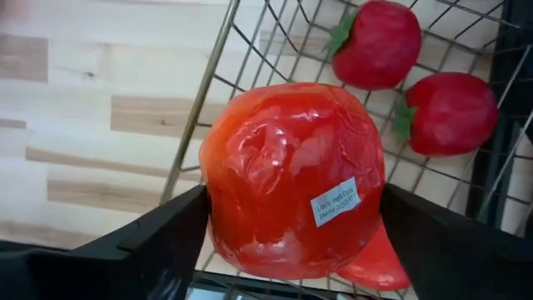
Q1. i wonder if the big red tomato at 291,179 is wider than 40 mm
a: No b: Yes
A1. b

Q2. Depth to the big red tomato at 291,179, please.
a: 186 mm b: 88 mm
A2. b

